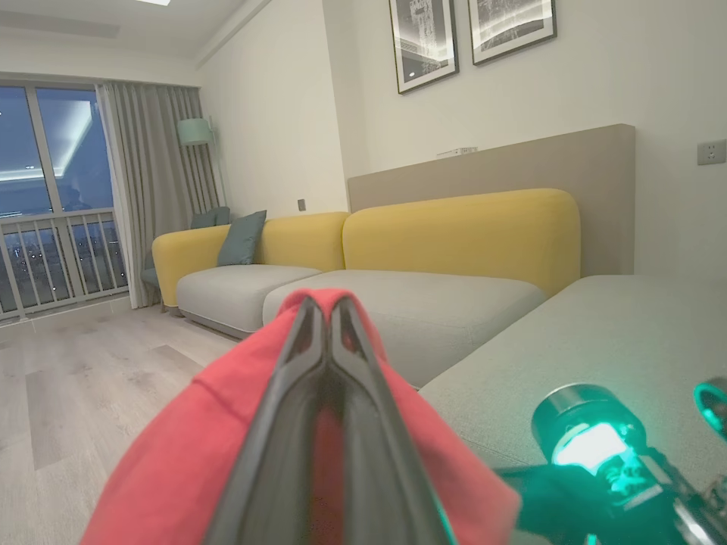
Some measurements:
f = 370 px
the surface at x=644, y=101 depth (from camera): 160.2 centimetres
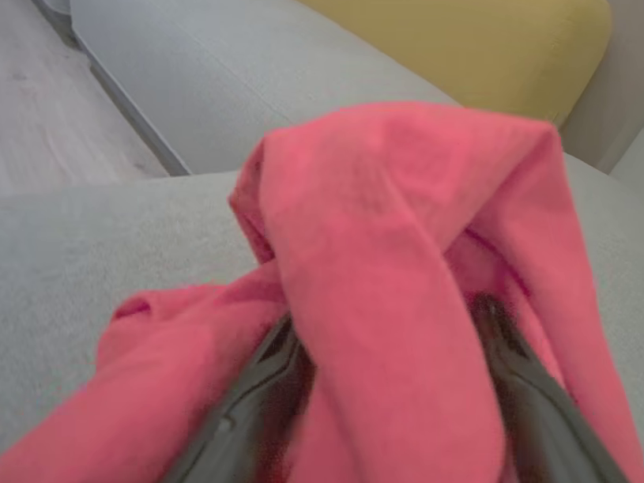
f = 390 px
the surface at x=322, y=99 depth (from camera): 67.0 centimetres
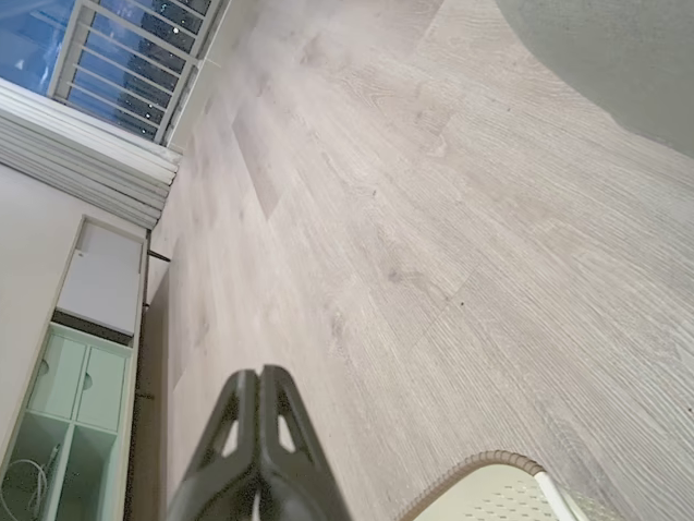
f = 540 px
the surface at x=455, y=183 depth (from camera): 96.3 centimetres
